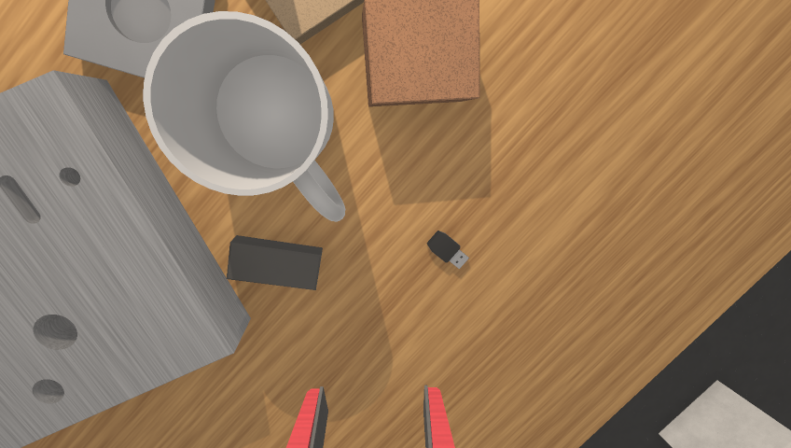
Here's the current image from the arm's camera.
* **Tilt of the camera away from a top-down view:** 16°
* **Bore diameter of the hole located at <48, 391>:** 18 millimeters
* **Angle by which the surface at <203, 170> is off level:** 90°
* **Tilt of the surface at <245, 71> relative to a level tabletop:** 0°
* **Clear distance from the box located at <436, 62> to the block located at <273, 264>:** 109 millimeters
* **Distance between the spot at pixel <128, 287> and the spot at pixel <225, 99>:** 133 millimeters
